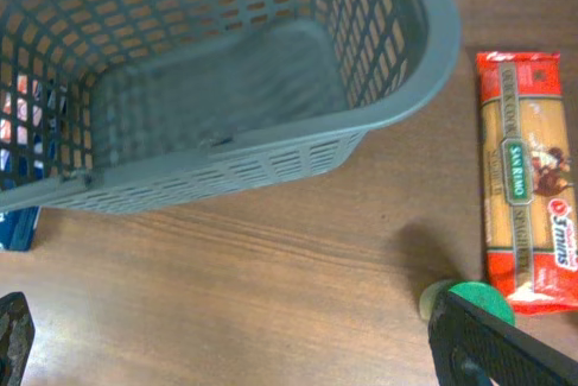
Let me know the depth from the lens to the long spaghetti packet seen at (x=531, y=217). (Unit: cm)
42 centimeters
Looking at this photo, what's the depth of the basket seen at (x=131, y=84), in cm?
58 centimeters
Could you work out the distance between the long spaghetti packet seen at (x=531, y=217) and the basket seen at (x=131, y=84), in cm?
54 centimeters
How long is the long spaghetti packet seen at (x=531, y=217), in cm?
31 centimeters
